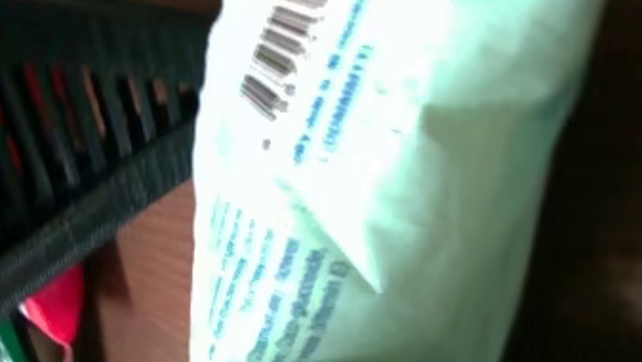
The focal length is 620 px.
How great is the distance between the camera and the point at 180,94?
109mm

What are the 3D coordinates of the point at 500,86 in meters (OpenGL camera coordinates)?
(0.018, 0.009, -0.062)

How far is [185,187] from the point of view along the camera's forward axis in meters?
0.160

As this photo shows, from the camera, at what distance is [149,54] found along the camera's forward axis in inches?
4.03

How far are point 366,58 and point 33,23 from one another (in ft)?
0.186

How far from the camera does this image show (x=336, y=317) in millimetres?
65

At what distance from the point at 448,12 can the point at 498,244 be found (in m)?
0.025

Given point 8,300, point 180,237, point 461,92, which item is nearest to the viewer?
point 461,92

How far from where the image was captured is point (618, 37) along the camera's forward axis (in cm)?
7.0

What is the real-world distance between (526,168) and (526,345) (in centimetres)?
3.1

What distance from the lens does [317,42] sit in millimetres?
68

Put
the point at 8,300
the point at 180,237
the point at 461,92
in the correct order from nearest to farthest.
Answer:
the point at 461,92, the point at 8,300, the point at 180,237

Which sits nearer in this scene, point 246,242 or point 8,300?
point 246,242

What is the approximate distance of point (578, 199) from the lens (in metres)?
0.076

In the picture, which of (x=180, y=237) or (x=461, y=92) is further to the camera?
(x=180, y=237)

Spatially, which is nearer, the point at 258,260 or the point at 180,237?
the point at 258,260

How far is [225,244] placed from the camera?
74 millimetres

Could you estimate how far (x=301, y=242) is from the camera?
0.067 metres

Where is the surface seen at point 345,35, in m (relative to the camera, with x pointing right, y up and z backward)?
(0.003, 0.015, -0.066)

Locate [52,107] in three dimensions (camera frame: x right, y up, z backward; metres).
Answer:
(-0.043, 0.012, -0.100)

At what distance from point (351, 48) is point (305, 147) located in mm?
11

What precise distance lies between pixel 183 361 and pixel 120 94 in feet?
0.323
